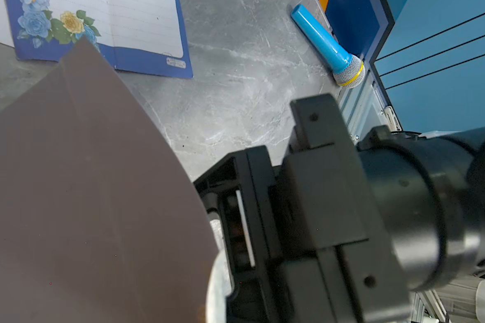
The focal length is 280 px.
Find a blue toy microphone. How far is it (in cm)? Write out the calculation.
Location: (347, 65)
Endpoints: (304, 7), (358, 84)
Size in the image = sqrt((358 - 304)^2 + (84 - 7)^2) = 94 px
Physical size ≈ 15.9 cm
Distance = focal length * physical size / size in the image = 280 * 15.9 / 94 = 47.4 cm
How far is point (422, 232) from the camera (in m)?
0.10
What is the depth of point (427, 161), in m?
0.10
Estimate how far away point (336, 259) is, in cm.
7.7
